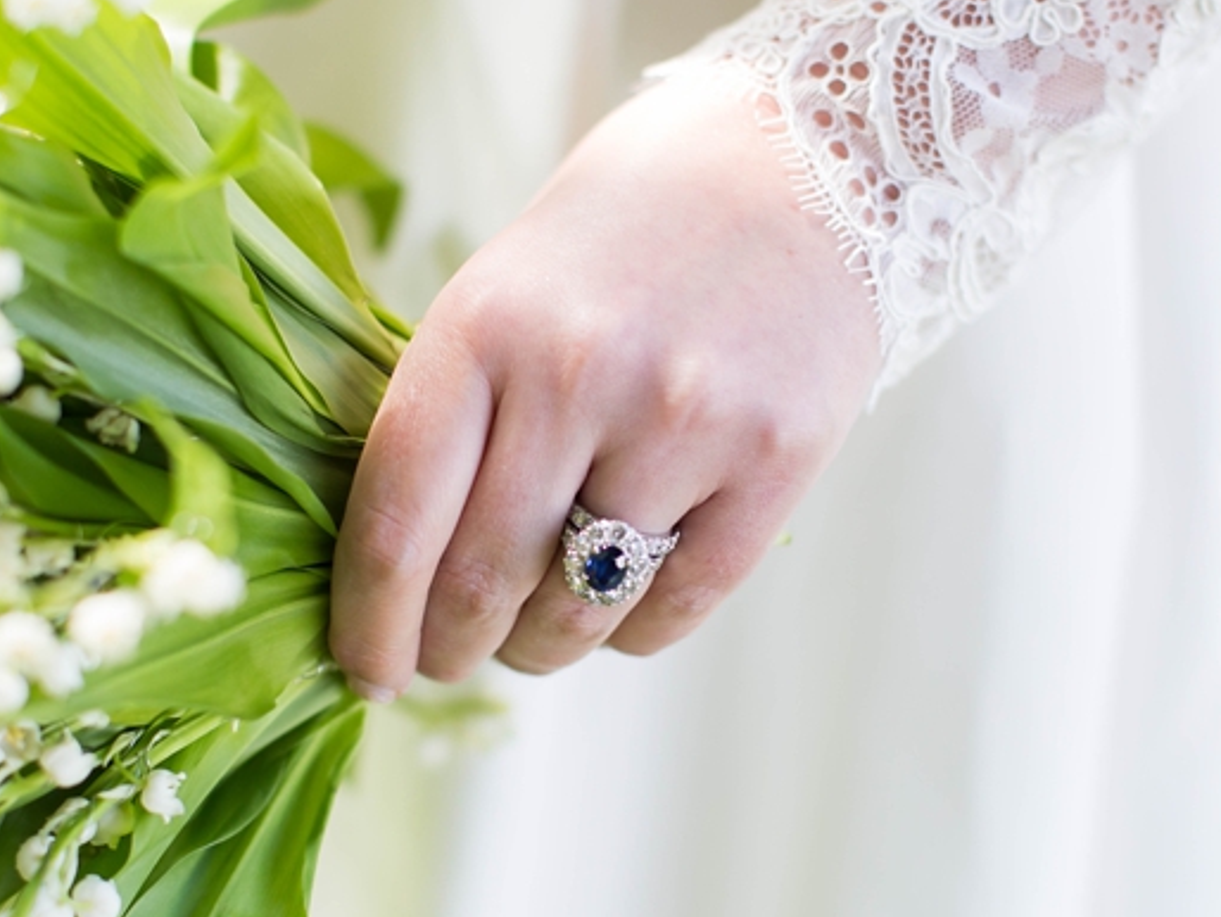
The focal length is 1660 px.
(1) What's the actual width across the ring at column 609, row 559 in centimeters? Use a full sentence.
Solution: The ring at column 609, row 559 has a width of 1.7 cm.
(2) If I'm looking through this camera, how far away is the ring at column 609, row 559 in centimeters? Use a full sentence.
Solution: The camera's distance to the ring at column 609, row 559 comes out to 29.0 cm.
